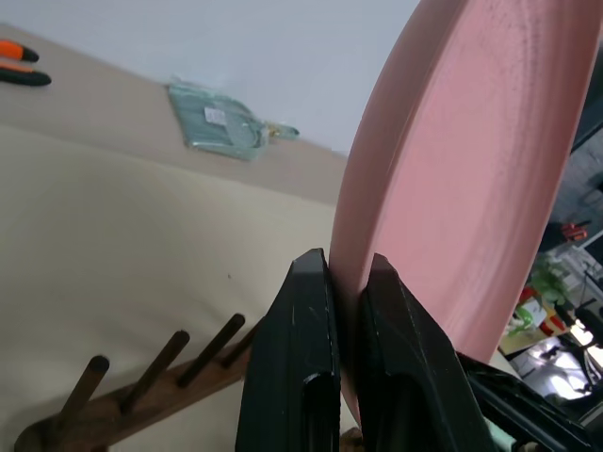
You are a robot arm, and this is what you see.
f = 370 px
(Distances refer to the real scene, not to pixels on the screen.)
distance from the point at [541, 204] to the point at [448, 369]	198 mm
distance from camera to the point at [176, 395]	245 mm
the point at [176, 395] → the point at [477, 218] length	218 mm
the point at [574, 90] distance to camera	189 mm
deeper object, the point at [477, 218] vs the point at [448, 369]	the point at [477, 218]
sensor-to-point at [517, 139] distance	199 mm
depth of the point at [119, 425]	212 mm
